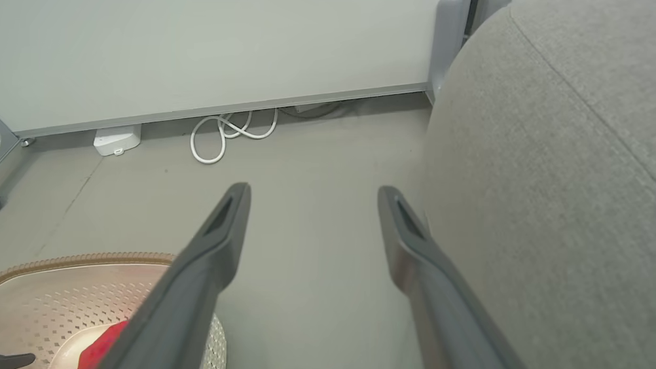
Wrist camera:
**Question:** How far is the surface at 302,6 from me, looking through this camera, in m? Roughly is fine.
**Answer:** about 0.51 meters

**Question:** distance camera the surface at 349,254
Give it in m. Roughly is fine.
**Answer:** about 0.49 meters

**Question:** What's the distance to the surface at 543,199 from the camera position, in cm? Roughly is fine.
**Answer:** about 17 centimeters

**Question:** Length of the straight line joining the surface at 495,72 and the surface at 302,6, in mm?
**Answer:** about 386 millimeters

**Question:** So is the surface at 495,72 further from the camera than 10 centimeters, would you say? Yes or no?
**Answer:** yes

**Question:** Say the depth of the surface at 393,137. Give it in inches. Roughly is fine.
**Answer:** about 26 inches

